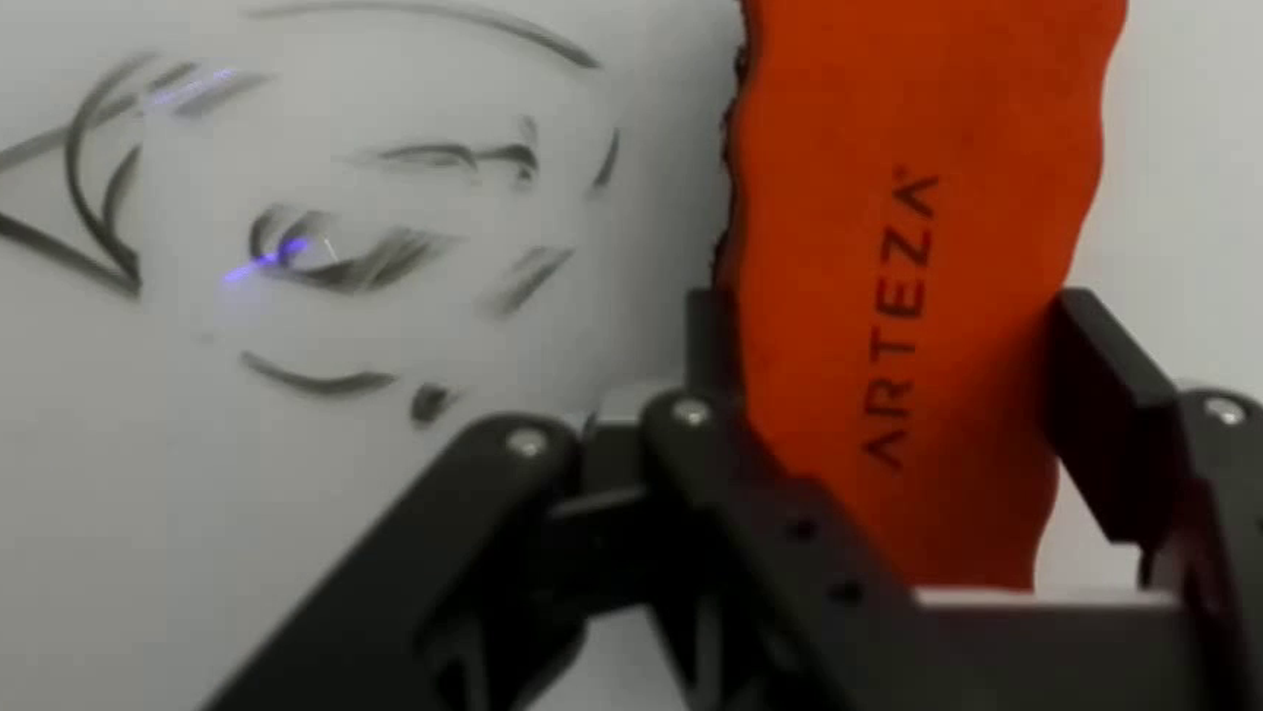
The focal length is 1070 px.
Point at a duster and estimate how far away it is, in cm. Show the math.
Location: (921, 85)
Edges: (732, 239), (1063, 278)
Apparent span = √((1063 − 732)² + (278 − 239)²) = 333 px
Physical span ≈ 4.8 cm
Depth = focal length × physical span / apparent span = 1070 × 4.8 / 333 = 15.4 cm
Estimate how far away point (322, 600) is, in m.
0.093
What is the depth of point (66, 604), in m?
0.221
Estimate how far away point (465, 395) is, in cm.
21.4
